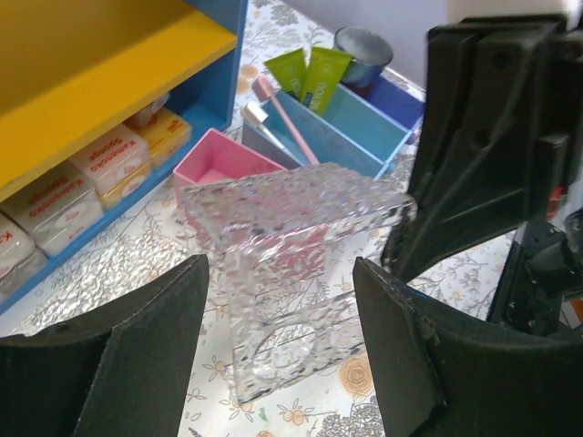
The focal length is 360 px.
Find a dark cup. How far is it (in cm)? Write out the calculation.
Pixel: (363, 50)
Edges: (359, 28), (370, 85)
Span in pixels = sqrt((370 - 359)**2 + (85 - 28)**2) = 58 px
True span ~ 8.2 cm
Distance = focal length * true span / span in pixels = 360 * 8.2 / 58 = 50.9 cm
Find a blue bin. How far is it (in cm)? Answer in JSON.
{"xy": [364, 123], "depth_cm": 49.2}
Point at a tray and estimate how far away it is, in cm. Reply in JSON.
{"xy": [291, 237], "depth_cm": 14.7}
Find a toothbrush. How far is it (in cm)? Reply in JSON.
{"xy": [284, 118], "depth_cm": 44.2}
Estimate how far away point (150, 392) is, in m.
0.088
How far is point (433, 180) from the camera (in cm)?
18.0
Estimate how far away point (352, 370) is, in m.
0.380
